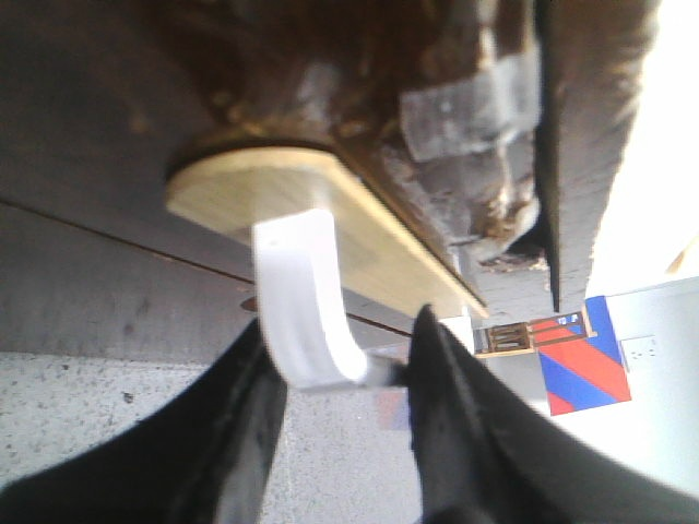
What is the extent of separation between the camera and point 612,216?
0.137 meters

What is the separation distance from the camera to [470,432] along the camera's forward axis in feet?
0.269

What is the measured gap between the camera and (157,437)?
7.3 centimetres

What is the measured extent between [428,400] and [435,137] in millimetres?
55

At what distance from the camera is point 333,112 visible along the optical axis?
66mm

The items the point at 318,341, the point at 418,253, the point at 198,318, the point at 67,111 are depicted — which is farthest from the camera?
the point at 198,318

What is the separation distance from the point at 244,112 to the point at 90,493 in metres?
0.047

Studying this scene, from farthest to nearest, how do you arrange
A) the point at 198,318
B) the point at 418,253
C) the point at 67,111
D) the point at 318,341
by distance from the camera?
1. the point at 198,318
2. the point at 418,253
3. the point at 318,341
4. the point at 67,111

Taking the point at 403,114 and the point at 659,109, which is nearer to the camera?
the point at 403,114

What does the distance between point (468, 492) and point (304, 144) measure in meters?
0.058

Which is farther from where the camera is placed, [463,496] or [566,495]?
[463,496]

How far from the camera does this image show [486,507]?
0.075 m

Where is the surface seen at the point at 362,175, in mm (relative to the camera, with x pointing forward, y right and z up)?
(84, 2, 10)

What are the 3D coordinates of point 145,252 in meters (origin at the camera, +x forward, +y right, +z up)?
(0.110, -0.042, -0.003)

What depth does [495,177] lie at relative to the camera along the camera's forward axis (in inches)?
3.65

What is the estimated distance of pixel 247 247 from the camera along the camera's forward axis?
0.117 metres

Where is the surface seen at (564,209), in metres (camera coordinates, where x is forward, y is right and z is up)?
(0.116, 0.046, 0.006)

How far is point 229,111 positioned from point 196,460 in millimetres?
43

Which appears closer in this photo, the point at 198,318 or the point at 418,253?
the point at 418,253

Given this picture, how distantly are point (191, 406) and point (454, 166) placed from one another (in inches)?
2.16

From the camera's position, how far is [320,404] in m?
0.446

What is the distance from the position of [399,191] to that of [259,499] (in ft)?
0.201

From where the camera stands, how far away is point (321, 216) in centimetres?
8.6
